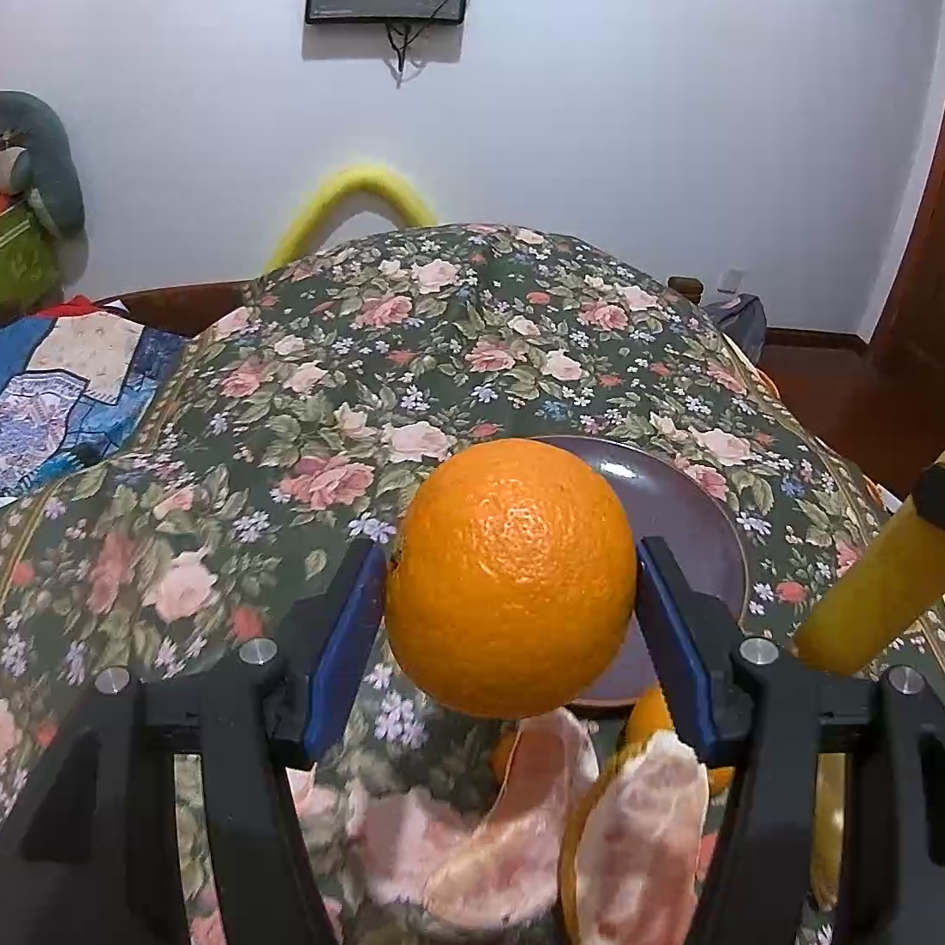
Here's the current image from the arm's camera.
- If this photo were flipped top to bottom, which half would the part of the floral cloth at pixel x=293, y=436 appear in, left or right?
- left
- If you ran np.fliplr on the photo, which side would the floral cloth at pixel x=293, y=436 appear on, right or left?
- right
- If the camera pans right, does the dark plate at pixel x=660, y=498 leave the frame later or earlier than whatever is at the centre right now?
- later
